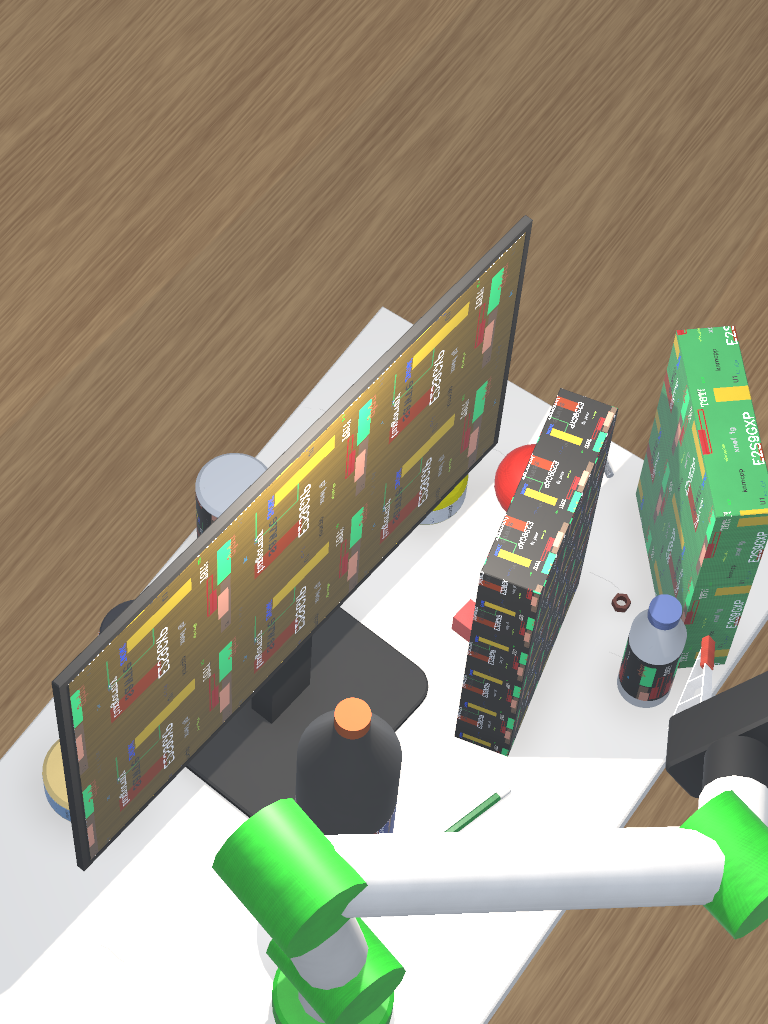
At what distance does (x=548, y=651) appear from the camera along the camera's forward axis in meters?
2.505

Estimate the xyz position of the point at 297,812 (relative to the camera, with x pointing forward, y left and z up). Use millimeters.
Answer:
(2007, 65, -227)

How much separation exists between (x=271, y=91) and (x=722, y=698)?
1701mm

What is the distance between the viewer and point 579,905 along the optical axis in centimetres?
208.0

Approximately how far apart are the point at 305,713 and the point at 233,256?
1.234 metres

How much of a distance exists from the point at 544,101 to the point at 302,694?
1493 millimetres

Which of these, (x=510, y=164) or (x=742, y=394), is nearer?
(x=742, y=394)

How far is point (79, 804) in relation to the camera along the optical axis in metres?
2.143

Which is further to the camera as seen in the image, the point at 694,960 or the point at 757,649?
the point at 757,649

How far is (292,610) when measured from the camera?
228.8 cm

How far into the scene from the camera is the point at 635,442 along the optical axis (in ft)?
11.375

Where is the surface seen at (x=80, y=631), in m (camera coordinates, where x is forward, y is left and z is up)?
(3.291, 0.376, -0.148)

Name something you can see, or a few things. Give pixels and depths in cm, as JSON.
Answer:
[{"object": "box", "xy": [533, 570], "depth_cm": 221.4}, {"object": "bottle", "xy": [652, 653], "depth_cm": 242.0}]

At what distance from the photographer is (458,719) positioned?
2454 millimetres

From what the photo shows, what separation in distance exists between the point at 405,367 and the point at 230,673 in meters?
0.312

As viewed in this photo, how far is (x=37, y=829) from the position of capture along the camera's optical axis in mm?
2422

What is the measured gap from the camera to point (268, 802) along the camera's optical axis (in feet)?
7.989

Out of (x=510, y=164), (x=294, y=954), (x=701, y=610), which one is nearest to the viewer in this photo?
(x=294, y=954)
